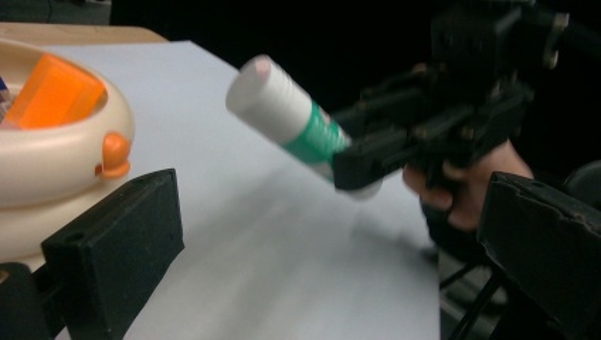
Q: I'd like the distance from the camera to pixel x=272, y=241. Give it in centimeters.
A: Approximately 26.2 cm.
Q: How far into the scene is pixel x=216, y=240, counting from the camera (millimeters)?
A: Approximately 237 mm.
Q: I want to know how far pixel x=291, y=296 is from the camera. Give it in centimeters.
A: Approximately 22.6 cm.
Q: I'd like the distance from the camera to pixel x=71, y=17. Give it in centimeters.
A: Approximately 185.3 cm.
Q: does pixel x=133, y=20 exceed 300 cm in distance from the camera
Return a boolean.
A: False
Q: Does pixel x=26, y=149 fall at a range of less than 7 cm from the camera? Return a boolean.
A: False
